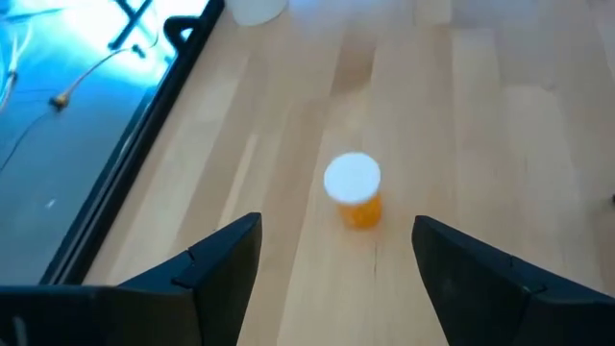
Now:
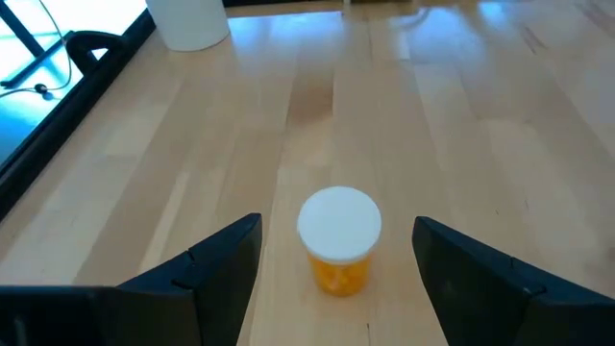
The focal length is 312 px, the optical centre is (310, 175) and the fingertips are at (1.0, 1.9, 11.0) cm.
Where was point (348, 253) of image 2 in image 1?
[356, 199]
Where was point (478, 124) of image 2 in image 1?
[501, 91]
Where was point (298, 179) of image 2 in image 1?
[337, 140]
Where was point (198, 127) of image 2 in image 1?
[262, 97]
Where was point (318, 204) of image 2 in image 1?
[337, 168]
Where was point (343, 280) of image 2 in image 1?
[359, 217]
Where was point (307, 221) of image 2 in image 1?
[330, 178]
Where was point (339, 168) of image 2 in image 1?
[371, 132]
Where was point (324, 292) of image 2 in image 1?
[347, 227]
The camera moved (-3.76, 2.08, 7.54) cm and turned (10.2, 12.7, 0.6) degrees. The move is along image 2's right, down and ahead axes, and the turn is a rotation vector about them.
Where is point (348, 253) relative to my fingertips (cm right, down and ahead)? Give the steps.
In image 1: (356, 199)
Lens distortion: small
Corrected for the turn = (356, 199) rotated by (-10.2, -12.7, -0.6) degrees = (287, 256)
Parallax in x = 287 - 348 = -61 px
Pixels from centre = 287 - 310 = -23 px
Depth = (focal length * move right - pixels from centre * move ahead) / parallax = (312 * (-3.76) - (-23) * 7.54) / (-61) = (-1173.12 - (-173.42)) / (-61) = -999.7 / (-61) = 16.4 cm
Right of the camera = (x - centre x) * depth / focal length = (348 - 310) * 16.4 / 312 = 2.0 cm
Down from the camera = (y - centre y) * depth / focal length = (253 - 175) * 16.4 / 312 = 4.1 cm
Offset = (right, down, depth) - fingertips = (2.0, 4.1, 16.4) - (1.0, 1.9, 11.0) = (1.0, 2.2, 5.4) cm
Between the fingers? no
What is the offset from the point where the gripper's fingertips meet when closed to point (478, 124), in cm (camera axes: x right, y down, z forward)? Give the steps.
In image 1: (501, 91)
Lens distortion: small
Corrected for the turn = (501, 91) rotated by (-10.2, -12.7, -0.6) degrees = (412, 152)
Parallax in x = 412 - 478 = -66 px
Pixels from centre = 412 - 310 = 102 px
Depth = (focal length * move right - pixels from centre * move ahead) / parallax = (312 * (-3.76) - 102 * 7.54) / (-66) = (-1173.12 - 769.08) / (-66) = -1942.2 / (-66) = 29.4 cm
Right of the camera = (x - centre x) * depth / focal length = (478 - 310) * 29.4 / 312 = 15.8 cm
Down from the camera = (y - centre y) * depth / focal length = (124 - 175) * 29.4 / 312 = -4.8 cm
Offset = (right, down, depth) - fingertips = (15.8, -4.8, 29.4) - (1.0, 1.9, 11.0) = (14.8, -6.7, 18.4) cm
Between the fingers? no
